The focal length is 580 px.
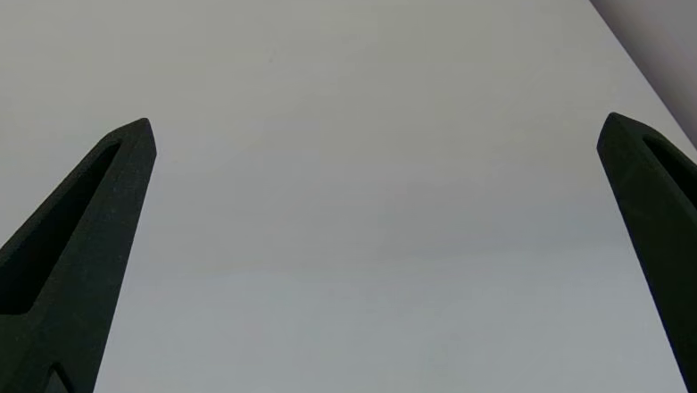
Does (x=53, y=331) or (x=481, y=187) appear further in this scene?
(x=481, y=187)

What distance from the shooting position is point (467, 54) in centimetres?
59.3

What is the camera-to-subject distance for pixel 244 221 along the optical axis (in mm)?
413

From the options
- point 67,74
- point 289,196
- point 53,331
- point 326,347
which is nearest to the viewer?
point 53,331

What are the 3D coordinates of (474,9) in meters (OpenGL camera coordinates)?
(0.142, 0.212, -0.660)

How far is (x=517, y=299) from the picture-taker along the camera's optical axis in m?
0.391

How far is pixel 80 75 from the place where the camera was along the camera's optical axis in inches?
20.28

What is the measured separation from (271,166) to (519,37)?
0.329 meters

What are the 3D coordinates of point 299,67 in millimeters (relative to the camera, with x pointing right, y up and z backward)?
(-48, 124, -550)

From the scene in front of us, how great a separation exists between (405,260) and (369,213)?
0.151ft

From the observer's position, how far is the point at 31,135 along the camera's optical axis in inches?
17.88

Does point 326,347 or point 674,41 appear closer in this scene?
point 326,347

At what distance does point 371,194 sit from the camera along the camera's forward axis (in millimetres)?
445

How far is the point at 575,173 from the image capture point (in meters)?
0.480

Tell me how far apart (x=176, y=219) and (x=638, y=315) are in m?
0.319

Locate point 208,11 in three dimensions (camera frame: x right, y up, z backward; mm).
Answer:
(-155, 205, -616)

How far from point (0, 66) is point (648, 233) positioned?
58.4cm

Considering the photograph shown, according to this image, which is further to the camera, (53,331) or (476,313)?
(476,313)

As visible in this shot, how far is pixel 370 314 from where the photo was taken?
0.371m

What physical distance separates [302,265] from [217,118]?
17.1 centimetres

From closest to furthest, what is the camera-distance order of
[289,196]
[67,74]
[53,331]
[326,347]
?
[53,331] → [326,347] → [289,196] → [67,74]

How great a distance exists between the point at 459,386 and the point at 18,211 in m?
0.329

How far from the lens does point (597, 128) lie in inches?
20.50
